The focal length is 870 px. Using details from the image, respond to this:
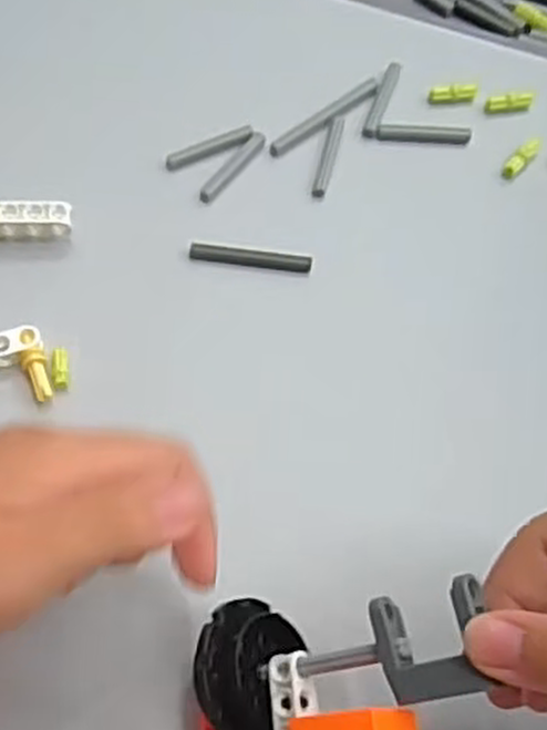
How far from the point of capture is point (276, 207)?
1.224ft

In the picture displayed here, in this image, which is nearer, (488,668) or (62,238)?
(488,668)

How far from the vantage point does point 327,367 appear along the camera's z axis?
348mm

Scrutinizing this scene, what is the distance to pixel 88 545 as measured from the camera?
201mm

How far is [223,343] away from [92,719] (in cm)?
14.9

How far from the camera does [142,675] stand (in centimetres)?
28.9

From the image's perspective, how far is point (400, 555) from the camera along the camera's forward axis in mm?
325

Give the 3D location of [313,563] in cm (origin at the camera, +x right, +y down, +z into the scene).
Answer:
(1.4, 7.4, 32.1)

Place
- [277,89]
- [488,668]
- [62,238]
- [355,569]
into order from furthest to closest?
[277,89], [62,238], [355,569], [488,668]

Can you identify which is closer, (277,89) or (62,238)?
(62,238)

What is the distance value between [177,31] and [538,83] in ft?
0.53

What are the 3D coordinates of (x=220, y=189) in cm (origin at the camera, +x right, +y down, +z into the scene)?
(-2.3, -7.2, 37.3)

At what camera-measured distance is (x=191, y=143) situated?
1.248 ft

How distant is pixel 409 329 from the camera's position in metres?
0.36

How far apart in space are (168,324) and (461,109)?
0.16 meters

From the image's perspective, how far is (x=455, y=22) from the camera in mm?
432

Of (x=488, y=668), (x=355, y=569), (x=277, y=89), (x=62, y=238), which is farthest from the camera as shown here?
(x=277, y=89)

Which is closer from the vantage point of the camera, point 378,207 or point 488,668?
point 488,668

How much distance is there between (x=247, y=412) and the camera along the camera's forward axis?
1.106ft

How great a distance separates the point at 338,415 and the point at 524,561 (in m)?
0.12

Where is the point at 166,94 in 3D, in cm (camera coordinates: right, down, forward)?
(-4.8, -11.8, 39.5)

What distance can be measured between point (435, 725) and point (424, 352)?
0.14 m

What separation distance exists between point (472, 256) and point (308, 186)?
0.241 ft
